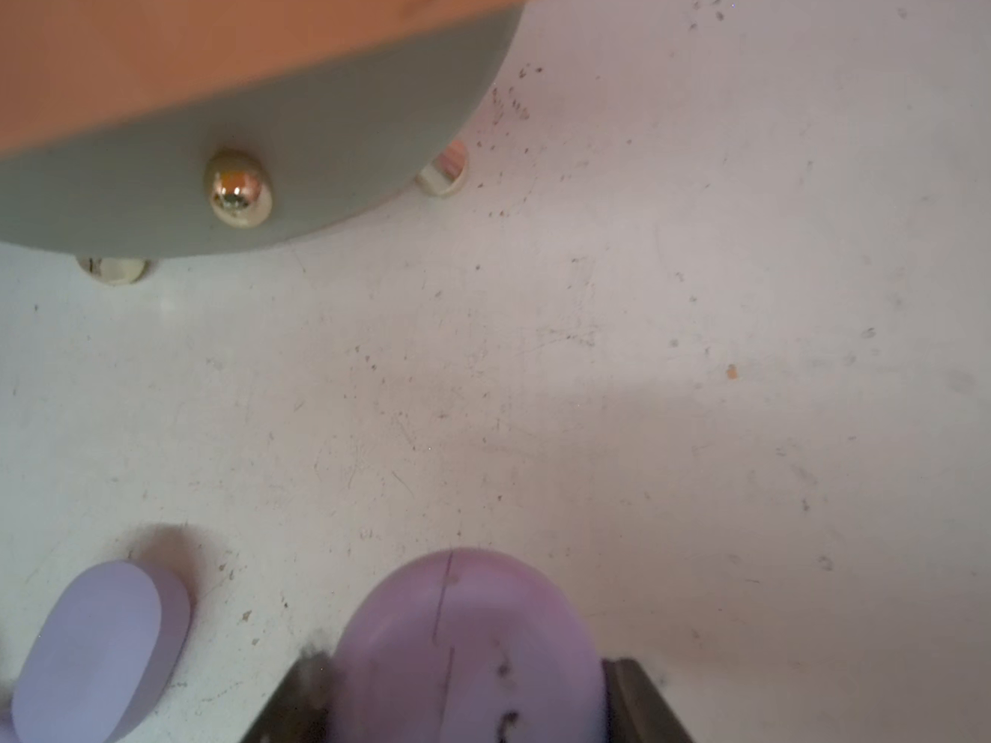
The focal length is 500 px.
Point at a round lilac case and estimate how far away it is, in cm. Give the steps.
Location: (467, 711)
Opposite edges: (333, 701), (605, 701)
Apparent span = 605 - 333 = 272 px
Real span ≈ 4.6 cm
Distance = focal length * real span / apparent span = 500 * 4.6 / 272 = 8.5 cm
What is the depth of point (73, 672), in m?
0.166
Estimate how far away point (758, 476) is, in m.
0.203
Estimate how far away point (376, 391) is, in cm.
21.6
